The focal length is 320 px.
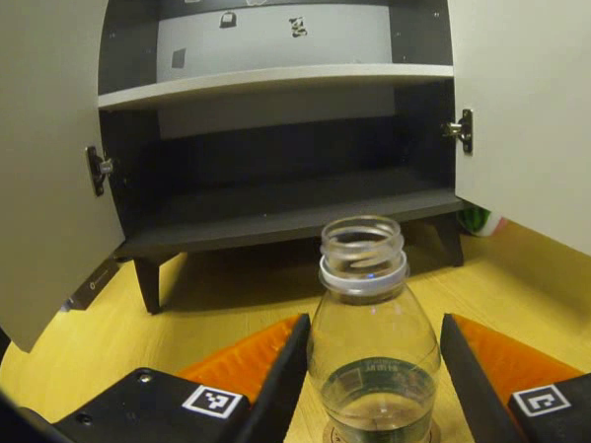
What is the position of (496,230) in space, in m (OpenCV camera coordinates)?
(0.376, 0.029, 0.510)

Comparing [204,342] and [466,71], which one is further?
[204,342]

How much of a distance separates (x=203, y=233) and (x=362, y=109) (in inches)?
15.75

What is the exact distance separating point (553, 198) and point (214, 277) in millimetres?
479

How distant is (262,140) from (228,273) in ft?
0.915

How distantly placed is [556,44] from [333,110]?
1.428 ft

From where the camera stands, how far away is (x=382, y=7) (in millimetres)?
500

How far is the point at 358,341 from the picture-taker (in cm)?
10.8

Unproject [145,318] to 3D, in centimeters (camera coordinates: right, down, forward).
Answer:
(-22.7, 16.2, 40.8)

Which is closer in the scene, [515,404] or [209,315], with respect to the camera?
[515,404]

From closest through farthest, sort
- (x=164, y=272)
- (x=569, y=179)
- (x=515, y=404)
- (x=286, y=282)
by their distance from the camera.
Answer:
(x=515, y=404), (x=569, y=179), (x=286, y=282), (x=164, y=272)

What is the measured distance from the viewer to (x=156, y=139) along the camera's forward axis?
0.522 meters

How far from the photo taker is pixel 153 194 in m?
0.498

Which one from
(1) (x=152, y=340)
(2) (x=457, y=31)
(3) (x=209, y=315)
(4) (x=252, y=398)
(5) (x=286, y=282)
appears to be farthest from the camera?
(5) (x=286, y=282)

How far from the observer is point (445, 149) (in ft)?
1.308

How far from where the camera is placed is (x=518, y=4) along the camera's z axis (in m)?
0.173

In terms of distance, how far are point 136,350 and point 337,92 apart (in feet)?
1.911

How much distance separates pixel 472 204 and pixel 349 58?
0.419 metres

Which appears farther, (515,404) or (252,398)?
(252,398)

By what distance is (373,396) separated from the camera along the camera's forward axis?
112mm

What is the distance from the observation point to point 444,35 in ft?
1.096

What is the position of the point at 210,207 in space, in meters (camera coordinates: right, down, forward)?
(-0.130, -0.021, 0.468)

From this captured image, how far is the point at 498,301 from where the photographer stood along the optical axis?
1.120 feet
